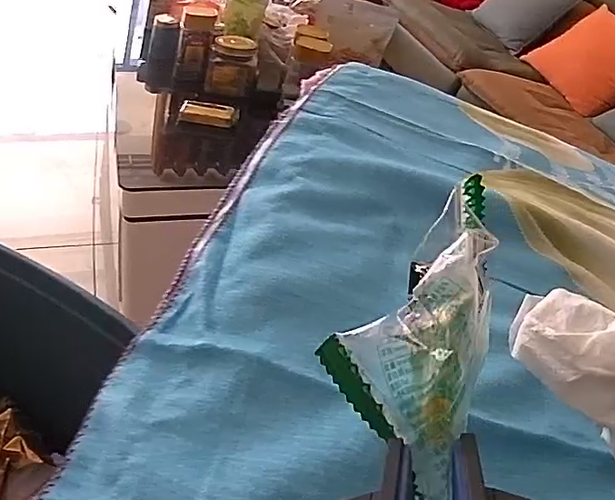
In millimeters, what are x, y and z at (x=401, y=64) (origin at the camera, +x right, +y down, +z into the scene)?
(329, -707, 2016)

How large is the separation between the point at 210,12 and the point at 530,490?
3.412 feet

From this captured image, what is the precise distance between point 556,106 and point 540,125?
253 mm

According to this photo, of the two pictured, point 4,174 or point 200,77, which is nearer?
point 200,77

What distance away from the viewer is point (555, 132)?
1380 mm

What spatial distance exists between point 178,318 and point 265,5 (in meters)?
0.99

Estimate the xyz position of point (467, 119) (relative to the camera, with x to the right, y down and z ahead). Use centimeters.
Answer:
(11.5, -9.9, 39.5)

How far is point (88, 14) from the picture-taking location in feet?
7.59

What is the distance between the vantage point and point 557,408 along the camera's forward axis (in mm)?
195

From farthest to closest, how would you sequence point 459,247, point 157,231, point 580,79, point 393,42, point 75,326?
point 393,42 → point 580,79 → point 157,231 → point 75,326 → point 459,247

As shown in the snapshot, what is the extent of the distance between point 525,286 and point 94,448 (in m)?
0.21

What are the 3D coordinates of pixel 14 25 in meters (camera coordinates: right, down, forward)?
(-1.343, -0.999, 2.095)

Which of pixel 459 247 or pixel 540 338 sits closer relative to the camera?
pixel 459 247

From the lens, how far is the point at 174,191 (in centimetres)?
75.5

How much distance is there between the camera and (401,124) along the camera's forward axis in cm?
35.6

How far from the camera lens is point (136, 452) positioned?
13.9cm

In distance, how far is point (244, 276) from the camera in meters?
0.21

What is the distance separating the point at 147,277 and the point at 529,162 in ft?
2.01

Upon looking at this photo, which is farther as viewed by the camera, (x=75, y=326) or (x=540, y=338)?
(x=75, y=326)

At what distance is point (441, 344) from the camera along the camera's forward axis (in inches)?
4.63

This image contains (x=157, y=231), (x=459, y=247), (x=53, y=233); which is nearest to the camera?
(x=459, y=247)

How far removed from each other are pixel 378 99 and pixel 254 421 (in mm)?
276

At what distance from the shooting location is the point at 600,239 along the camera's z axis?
301mm
